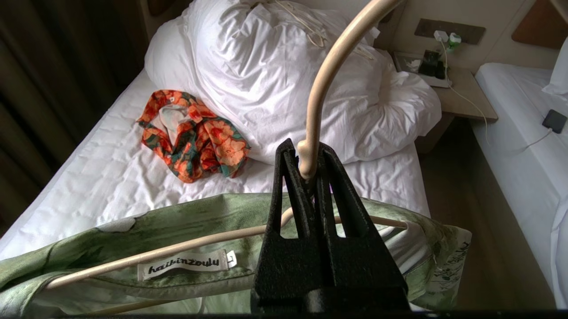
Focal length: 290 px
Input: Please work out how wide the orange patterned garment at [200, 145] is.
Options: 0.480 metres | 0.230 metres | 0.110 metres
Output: 0.230 metres
